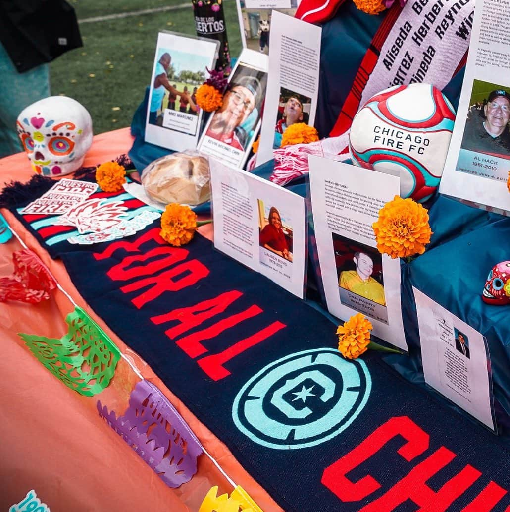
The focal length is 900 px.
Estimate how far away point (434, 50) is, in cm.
157.7
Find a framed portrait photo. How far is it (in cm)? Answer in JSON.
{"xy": [178, 90], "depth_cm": 213.2}
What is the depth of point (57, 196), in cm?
202.3
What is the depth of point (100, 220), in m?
1.918
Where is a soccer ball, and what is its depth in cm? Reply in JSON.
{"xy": [405, 137], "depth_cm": 146.6}
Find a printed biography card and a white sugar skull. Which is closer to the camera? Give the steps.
Printed biography card: at (356, 244), depth ~ 147.6 cm
White sugar skull: at (55, 134), depth ~ 202.9 cm
Comparison: 147.6 < 202.9
Answer: printed biography card
